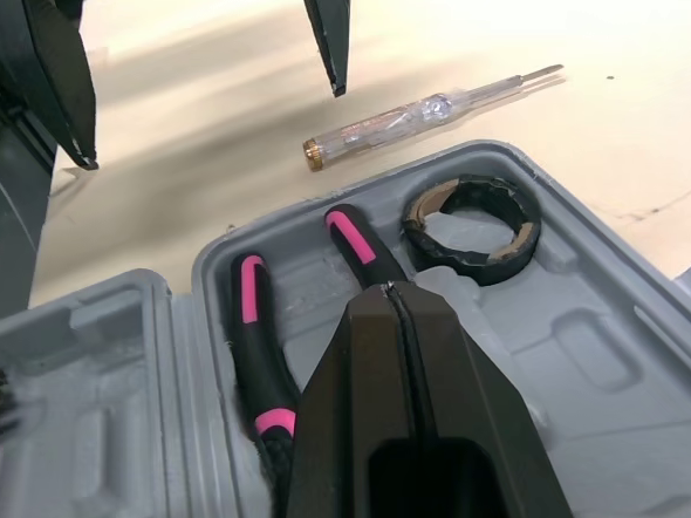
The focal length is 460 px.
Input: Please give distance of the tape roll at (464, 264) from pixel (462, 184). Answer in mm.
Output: Roughly 37 millimetres in a straight line.
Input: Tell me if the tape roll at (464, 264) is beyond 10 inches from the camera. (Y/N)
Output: N
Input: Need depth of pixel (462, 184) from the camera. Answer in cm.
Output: 16.4 centimetres.
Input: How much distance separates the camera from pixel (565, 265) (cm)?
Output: 13.9 centimetres.
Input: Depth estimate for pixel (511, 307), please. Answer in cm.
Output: The depth is 13.5 centimetres.
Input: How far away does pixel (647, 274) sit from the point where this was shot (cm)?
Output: Pixel (647, 274) sits about 12.1 centimetres away.
